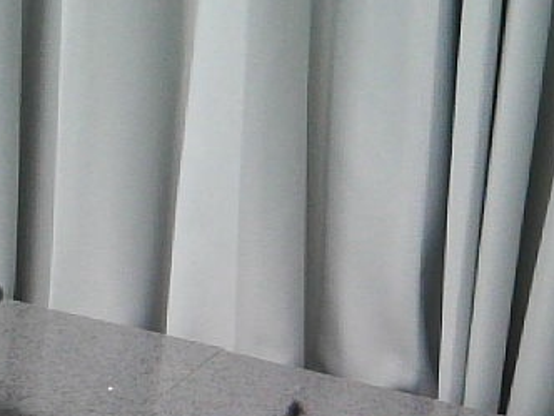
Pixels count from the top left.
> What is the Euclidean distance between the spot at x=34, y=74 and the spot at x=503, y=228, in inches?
17.3
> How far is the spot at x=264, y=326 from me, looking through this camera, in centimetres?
70.2
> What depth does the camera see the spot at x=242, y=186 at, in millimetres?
682
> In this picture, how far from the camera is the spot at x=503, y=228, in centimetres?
63.7
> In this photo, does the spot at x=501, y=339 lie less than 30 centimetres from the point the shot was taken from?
No
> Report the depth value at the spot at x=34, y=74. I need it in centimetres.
76.3
